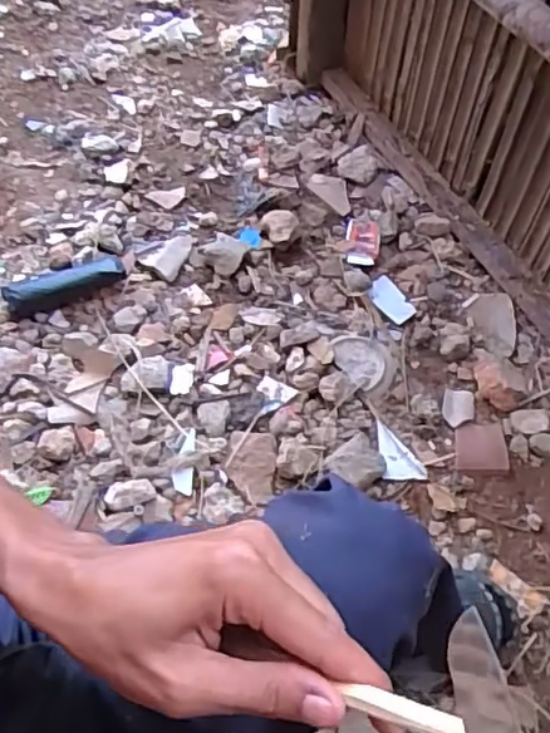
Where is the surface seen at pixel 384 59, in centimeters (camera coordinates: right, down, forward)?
(24.9, -69.7, 152.6)

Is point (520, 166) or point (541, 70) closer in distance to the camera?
point (541, 70)

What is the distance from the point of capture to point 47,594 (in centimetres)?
32.6

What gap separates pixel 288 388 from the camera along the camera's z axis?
3.898ft

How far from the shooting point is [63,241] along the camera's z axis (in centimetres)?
137.0

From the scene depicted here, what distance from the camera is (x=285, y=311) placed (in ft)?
4.244

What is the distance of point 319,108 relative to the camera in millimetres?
1647

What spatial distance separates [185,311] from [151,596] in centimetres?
101.7

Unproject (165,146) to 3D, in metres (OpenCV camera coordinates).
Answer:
(-0.247, -0.500, 1.560)

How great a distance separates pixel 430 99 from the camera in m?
1.417

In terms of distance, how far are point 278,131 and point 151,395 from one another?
2.500ft

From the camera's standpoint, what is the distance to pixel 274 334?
4.118ft

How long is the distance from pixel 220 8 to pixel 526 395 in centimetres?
145.6

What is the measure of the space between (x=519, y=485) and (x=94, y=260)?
2.755 ft

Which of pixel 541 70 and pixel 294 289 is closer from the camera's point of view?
pixel 541 70

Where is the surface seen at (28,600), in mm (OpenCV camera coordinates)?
(-111, 105, 330)

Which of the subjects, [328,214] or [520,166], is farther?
[328,214]

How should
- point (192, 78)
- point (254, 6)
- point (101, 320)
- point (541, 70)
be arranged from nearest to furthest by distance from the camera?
point (541, 70)
point (101, 320)
point (192, 78)
point (254, 6)

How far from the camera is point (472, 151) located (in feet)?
4.555

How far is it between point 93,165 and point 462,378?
90.9cm

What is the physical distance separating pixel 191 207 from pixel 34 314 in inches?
15.65

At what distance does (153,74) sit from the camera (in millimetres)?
1739

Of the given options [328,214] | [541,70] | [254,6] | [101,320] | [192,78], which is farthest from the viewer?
[254,6]
